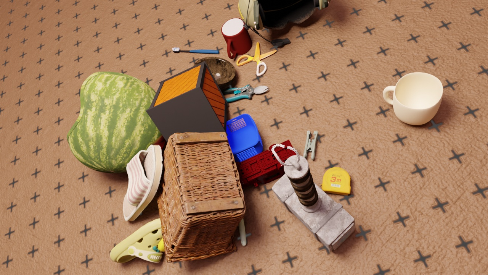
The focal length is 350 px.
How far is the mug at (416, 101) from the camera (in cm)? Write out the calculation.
Edges: (382, 96), (442, 96)
Real span across the line of sight ~ 13.5 cm
Span in pixels = 442 - 382 = 60 px
Depth = focal length * real span / span in pixels = 350 * 13.5 / 60 = 78.8 cm
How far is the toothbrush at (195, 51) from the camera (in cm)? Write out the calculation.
Edges: (172, 50), (219, 51)
Real span across the line of sight ~ 15.0 cm
Span in pixels = sqrt((219 - 172)**2 + (51 - 50)**2) = 47 px
Depth = focal length * real span / span in pixels = 350 * 15.0 / 47 = 111.7 cm
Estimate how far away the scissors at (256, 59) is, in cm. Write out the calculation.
Edges: (273, 49), (259, 76)
Real span across the line of sight ~ 8.9 cm
Span in pixels = sqrt((273 - 259)**2 + (76 - 49)**2) = 30 px
Depth = focal length * real span / span in pixels = 350 * 8.9 / 30 = 103.8 cm
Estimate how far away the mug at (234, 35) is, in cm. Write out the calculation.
Edges: (228, 19), (242, 54)
Real span across the line of sight ~ 11.1 cm
Span in pixels = sqrt((242 - 228)**2 + (54 - 19)**2) = 38 px
Depth = focal length * real span / span in pixels = 350 * 11.1 / 38 = 102.2 cm
